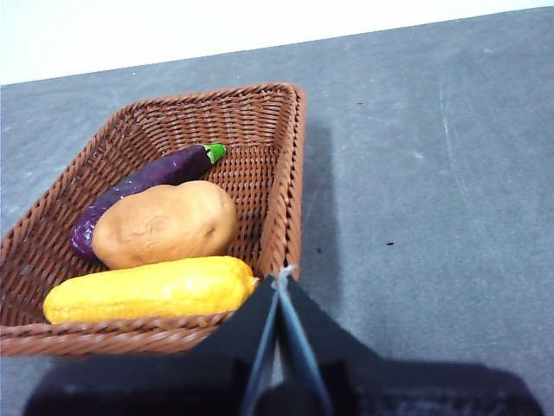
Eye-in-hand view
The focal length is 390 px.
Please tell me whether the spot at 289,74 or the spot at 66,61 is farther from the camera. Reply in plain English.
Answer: Farther: the spot at 66,61
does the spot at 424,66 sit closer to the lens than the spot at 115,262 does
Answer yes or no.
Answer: no
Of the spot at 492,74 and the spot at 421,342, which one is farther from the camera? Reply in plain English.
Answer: It would be the spot at 492,74.
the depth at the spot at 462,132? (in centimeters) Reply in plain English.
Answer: It's about 38.7 centimetres away.
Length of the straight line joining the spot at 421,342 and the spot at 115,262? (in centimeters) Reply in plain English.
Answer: Roughly 19.0 centimetres in a straight line.
